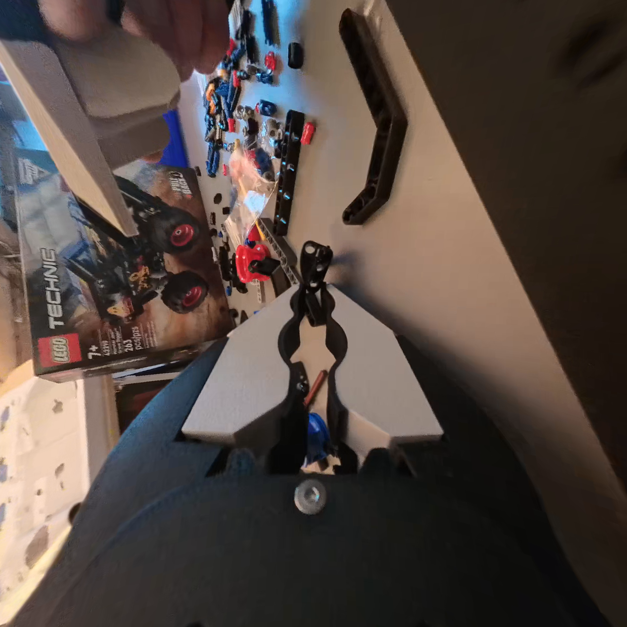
What's the distance from my viewpoint to the spot at (x=131, y=461)? Answer in centimeters. A rough figure will do.
roughly 6 cm
What's the distance from my viewpoint to the spot at (x=177, y=169)? Answer in centimeters. A rough figure will do.
roughly 38 cm
What's the distance from my viewpoint to the spot at (x=345, y=352)? Answer in centimeters. A rough figure will do.
roughly 9 cm
What's the distance from my viewpoint to the spot at (x=0, y=526)? Answer in centimeters. A rough figure will do.
roughly 34 cm
What's the distance from my viewpoint to the spot at (x=126, y=52)? Answer in centimeters. A rough figure will do.
roughly 11 cm
